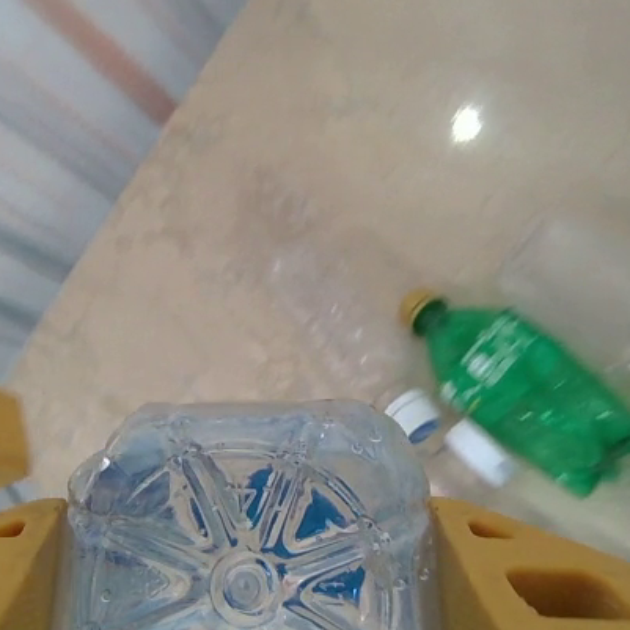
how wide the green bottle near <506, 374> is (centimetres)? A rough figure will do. 6 centimetres
